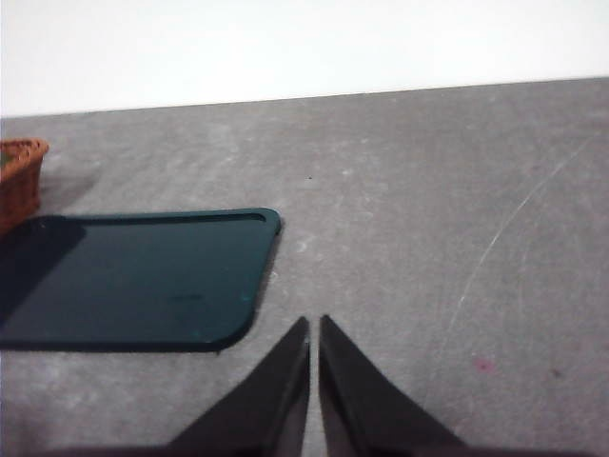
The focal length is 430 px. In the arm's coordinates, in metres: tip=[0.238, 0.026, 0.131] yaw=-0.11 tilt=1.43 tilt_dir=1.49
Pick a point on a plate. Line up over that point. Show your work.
Plate: pixel (133, 281)
Going straight down, the gripper lands: below the picture
Gap right in the picture ≈ -0.162 m
Gap up in the picture ≈ 0.182 m
Picture right, in the arm's axes = (cos(yaw), sin(yaw)) = (cos(-0.11), sin(-0.11)) = (0.994, -0.110)
Picture up, in the arm's axes = (-sin(yaw), cos(yaw)) = (0.110, 0.994)
Move = gap right × picture right + gap up × picture up = -0.162 × (0.994, -0.110) + 0.182 × (0.110, 0.994) = (-0.141, 0.199) m
New position = tip + move = (0.238, 0.026) + (-0.141, 0.199) = (0.097, 0.225) m
Length of the move = √((-0.141)² + 0.199²) = 0.244 m
Lined up already (within 0.02 m)? 0.244 ≥ 0.02, so no
